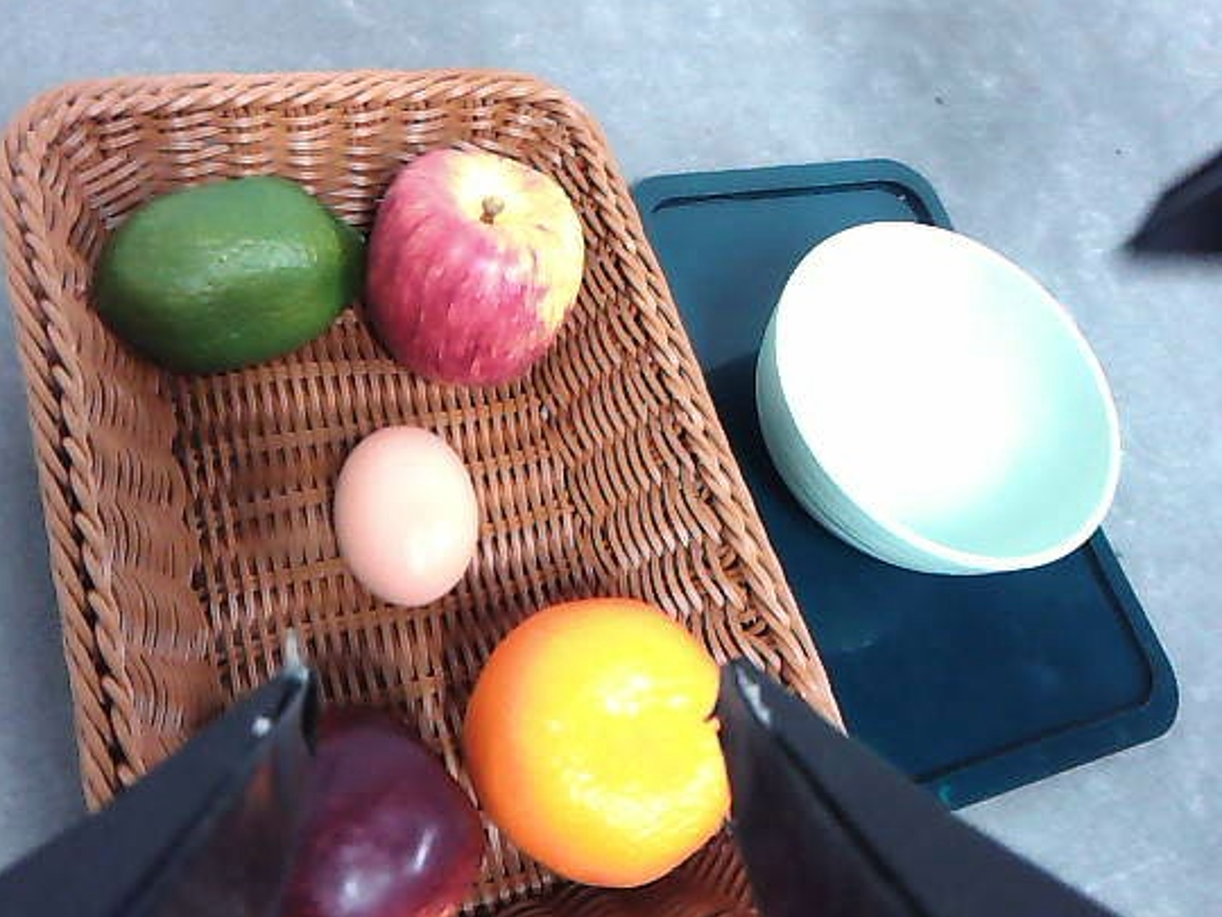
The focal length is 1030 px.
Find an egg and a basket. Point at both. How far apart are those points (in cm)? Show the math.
Egg: at (403, 512), depth ≈ 30.6 cm
Basket: at (71, 474), depth ≈ 26.9 cm
Offset in the image plane ≈ 8.3 cm
Depth offset = 30.6 - 26.9 = 3.7 cm
Distance = sqrt(offset in the image plane^2 + depth offset^2) = sqrt(8.3^2 + 3.7^2) = 9.1 cm
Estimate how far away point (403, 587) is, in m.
0.303
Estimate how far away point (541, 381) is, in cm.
38.2
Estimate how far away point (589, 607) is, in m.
0.297
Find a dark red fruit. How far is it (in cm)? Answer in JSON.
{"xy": [367, 852], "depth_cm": 24.5}
